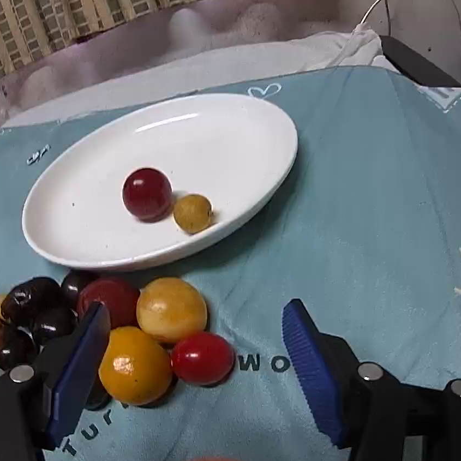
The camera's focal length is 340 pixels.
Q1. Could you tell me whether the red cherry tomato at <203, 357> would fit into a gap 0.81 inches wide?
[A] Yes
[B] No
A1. B

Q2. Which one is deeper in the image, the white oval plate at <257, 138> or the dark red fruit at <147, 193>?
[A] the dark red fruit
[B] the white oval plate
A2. B

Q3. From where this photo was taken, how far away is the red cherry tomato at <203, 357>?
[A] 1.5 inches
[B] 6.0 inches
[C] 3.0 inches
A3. B

